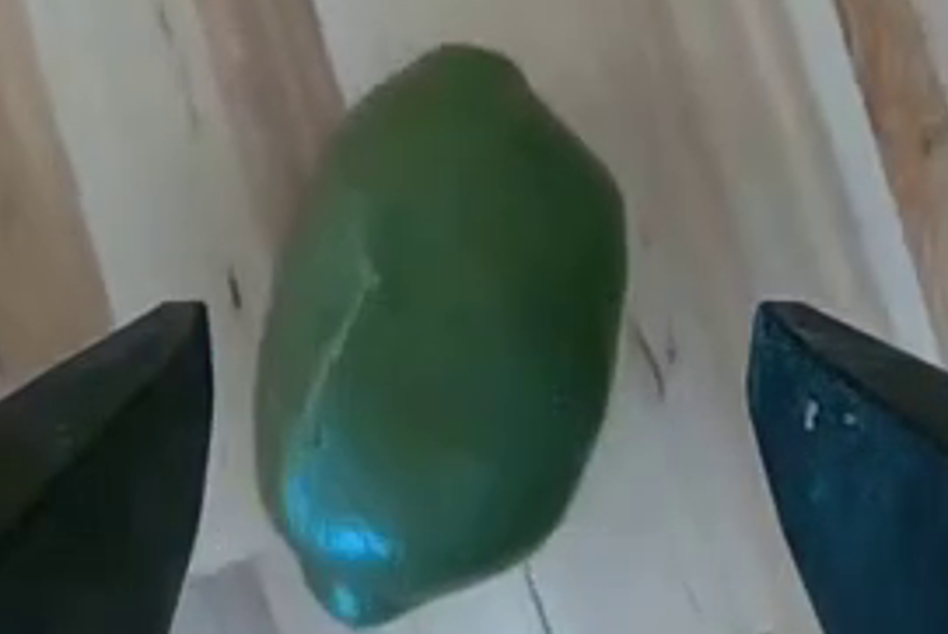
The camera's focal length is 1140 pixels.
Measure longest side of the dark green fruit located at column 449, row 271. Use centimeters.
7.6

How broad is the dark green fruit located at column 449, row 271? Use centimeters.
4.4

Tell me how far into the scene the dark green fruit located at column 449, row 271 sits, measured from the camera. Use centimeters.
13.7

